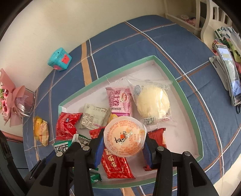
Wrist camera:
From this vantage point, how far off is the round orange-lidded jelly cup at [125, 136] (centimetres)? Maybe 9.8 centimetres.
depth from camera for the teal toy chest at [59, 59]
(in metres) I'd say 0.276 metres.
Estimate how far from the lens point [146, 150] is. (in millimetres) About 83 millimetres from the camera.
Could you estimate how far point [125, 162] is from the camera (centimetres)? 14.3 centimetres or so.
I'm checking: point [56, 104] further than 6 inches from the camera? yes
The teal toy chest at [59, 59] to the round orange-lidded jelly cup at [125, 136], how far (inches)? Best guess: 15.0 inches.
